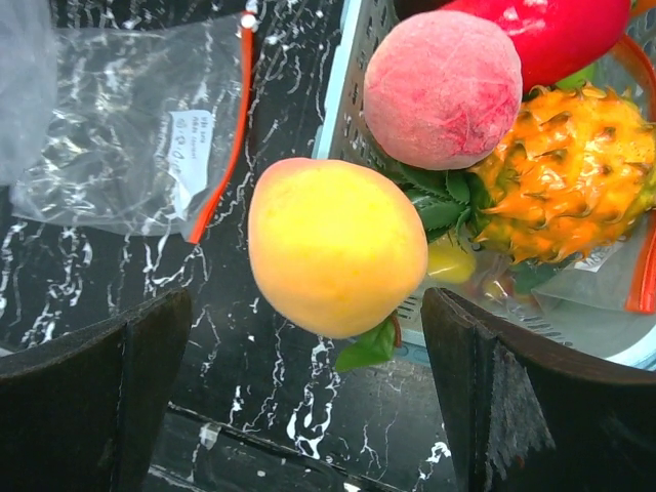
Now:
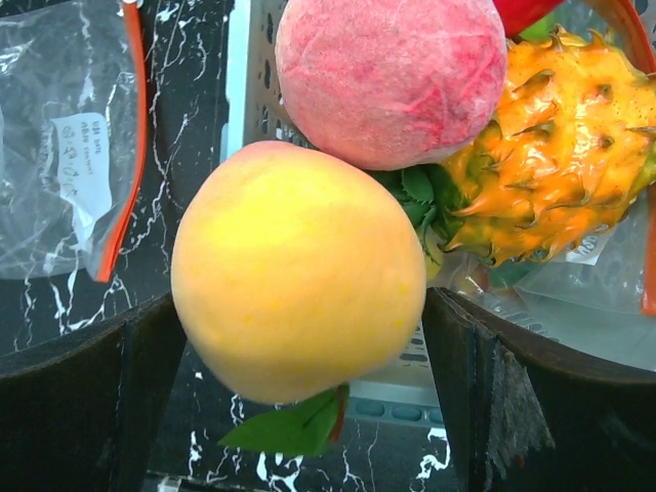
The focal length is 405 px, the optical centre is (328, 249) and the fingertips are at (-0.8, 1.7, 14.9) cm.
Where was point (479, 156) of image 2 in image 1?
[507, 169]
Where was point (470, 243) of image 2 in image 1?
[494, 239]
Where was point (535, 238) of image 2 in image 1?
[547, 242]
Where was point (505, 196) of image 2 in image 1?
[524, 202]
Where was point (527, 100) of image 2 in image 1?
[549, 133]
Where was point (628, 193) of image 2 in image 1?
[625, 213]
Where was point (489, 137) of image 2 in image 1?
[516, 156]
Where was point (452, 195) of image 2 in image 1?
[483, 198]
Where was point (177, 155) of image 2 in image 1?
[264, 152]
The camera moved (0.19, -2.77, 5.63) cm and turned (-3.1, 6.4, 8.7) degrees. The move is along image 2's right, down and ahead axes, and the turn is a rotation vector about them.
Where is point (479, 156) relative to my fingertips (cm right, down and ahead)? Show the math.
In image 1: (507, 169)
Lens distortion: small
Corrected for the turn = (507, 169) rotated by (3.1, -6.4, -8.7) degrees = (442, 127)
Disparity in x = 442 - 479 = -37 px
Pixels from centre = 442 - 328 = 114 px
Depth = (focal length * move right - pixels from centre * move ahead) / disparity = (405 * 0.19 - 114 * 5.63) / (-37) = (76.95 - 641.82) / (-37) = -564.87 / (-37) = 15.3 cm
Right of the camera = (x - centre x) * depth / focal length = (479 - 328) * 15.3 / 405 = 5.7 cm
Down from the camera = (y - centre y) * depth / focal length = (156 - 249) * 15.3 / 405 = -3.5 cm
From the fingertips = (right, down, depth) - fingertips = (5.7, -3.5, 15.3) - (-0.8, 1.7, 14.9) = (6.5, -5.2, 0.4) cm
Is that point where the fingertips would close? no
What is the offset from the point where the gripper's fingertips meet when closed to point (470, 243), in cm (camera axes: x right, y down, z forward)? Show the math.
In image 1: (494, 239)
Lens distortion: small
Corrected for the turn = (494, 239) rotated by (3.1, -6.4, -8.7) degrees = (439, 197)
Disparity in y = 197 - 243 = -46 px
Pixels from centre = 197 - 249 = -52 px
Depth = (focal length * move down - pixels from centre * move ahead) / disparity = (405 * (-2.77) - (-52) * 5.63) / (-46) = (-1121.85 - (-292.76)) / (-46) = -829.09 / (-46) = 18.0 cm
Right of the camera = (x - centre x) * depth / focal length = (470 - 328) * 18.0 / 405 = 6.3 cm
Down from the camera = (y - centre y) * depth / focal length = (243 - 249) * 18.0 / 405 = -0.3 cm
From the fingertips = (right, down, depth) - fingertips = (6.3, -0.3, 18.0) - (-0.8, 1.7, 14.9) = (7.1, -2.0, 3.1) cm
Is that point where the fingertips would close? no
